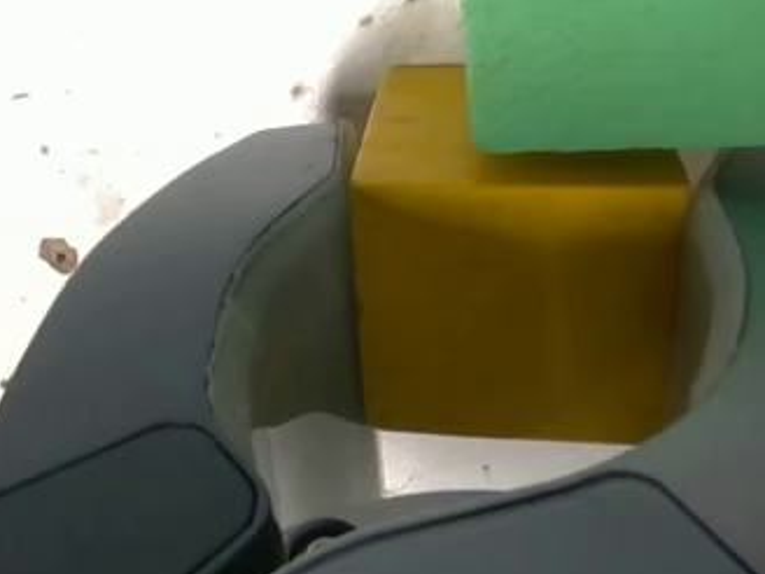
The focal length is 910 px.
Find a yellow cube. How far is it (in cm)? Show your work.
Location: (516, 276)
Edges: (353, 243), (677, 264)
Span in the image = sqrt((677 - 353)^2 + (264 - 243)^2) = 325 px
Physical span ≈ 3.7 cm
Depth = focal length * physical span / span in the image = 910 * 3.7 / 325 = 10.4 cm
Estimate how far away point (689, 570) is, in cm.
5.7
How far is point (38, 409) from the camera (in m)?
0.079
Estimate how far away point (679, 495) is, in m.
0.061
